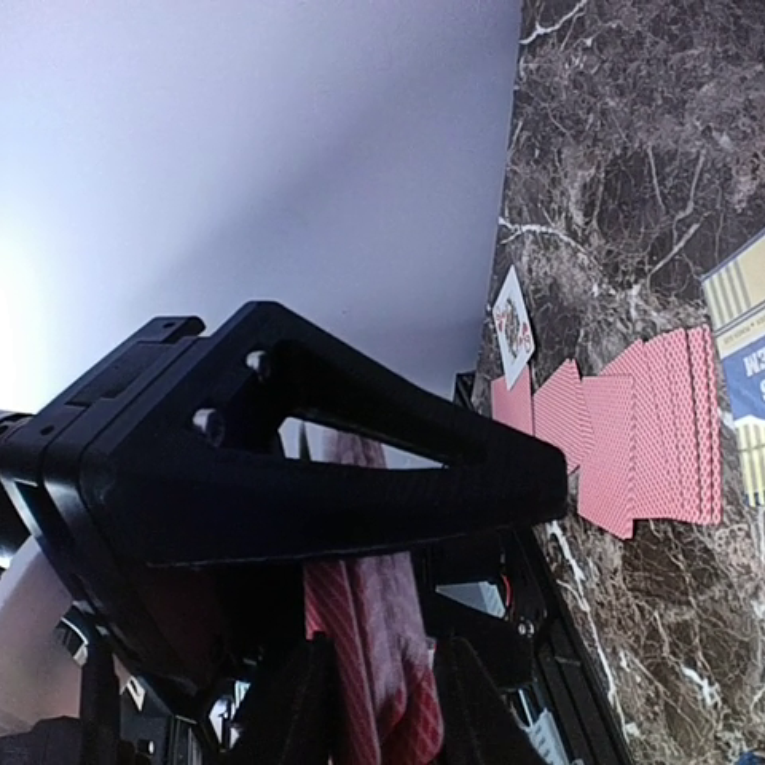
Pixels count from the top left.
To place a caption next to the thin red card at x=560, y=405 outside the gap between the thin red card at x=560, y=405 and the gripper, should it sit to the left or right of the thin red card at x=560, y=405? Right
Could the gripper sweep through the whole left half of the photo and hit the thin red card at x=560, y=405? No
